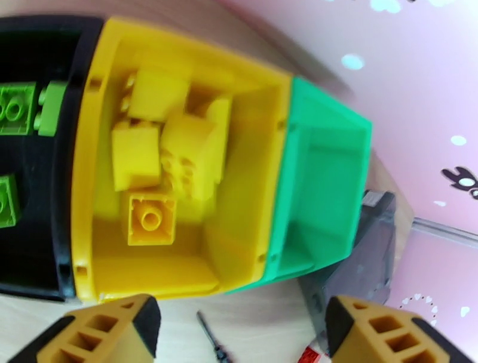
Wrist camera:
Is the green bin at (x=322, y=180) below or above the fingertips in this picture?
above
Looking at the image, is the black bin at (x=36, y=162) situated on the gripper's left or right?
left
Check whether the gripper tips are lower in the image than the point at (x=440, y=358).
no
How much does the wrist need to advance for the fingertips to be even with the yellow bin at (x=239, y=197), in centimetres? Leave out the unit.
9.7
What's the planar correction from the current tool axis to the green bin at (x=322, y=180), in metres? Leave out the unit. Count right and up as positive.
(0.086, -0.028)
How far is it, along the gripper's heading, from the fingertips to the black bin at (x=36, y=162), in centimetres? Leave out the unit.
7.0
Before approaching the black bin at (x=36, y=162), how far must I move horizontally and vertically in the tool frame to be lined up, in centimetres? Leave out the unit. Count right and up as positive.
(-15.2, 3.9)
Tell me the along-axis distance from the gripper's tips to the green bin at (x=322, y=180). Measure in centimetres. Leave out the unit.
17.5
